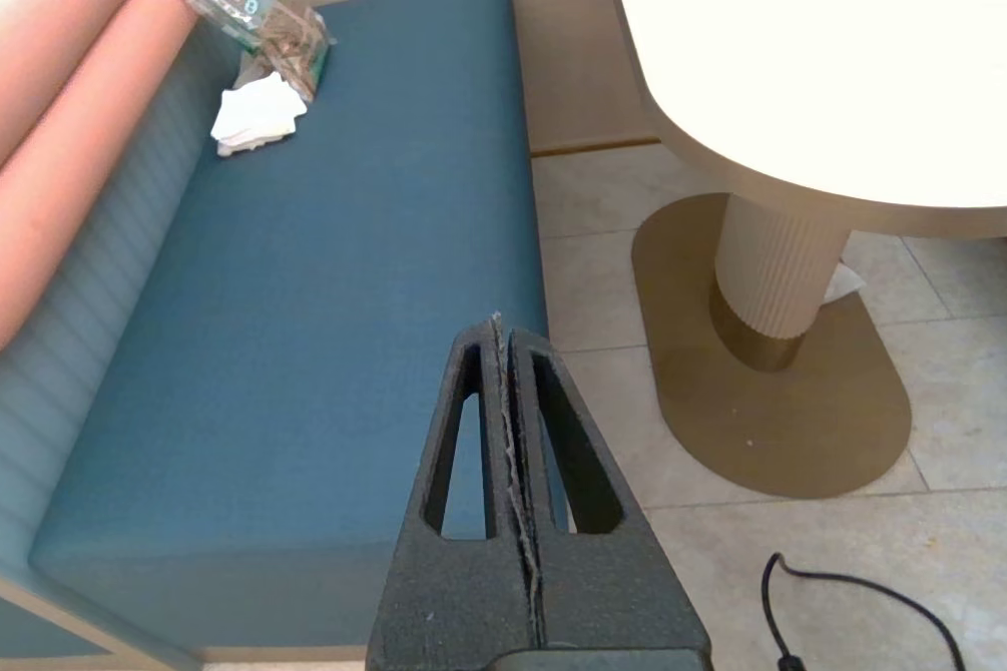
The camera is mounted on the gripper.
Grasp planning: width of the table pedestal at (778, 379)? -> That'd be about 41.1 cm.
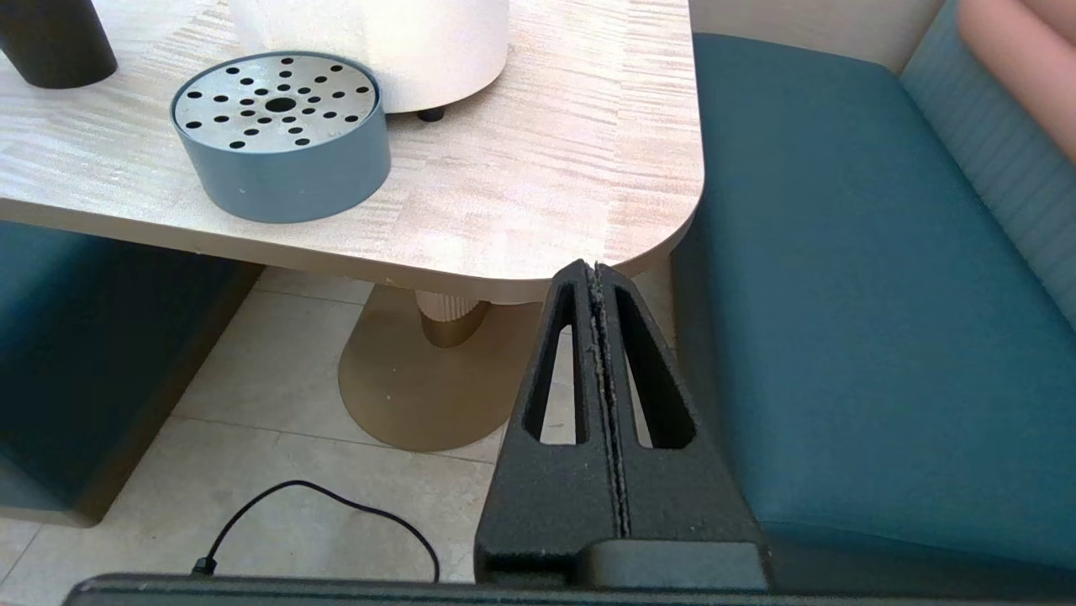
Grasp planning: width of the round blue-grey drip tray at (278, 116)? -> That'd be about 11.1 cm.
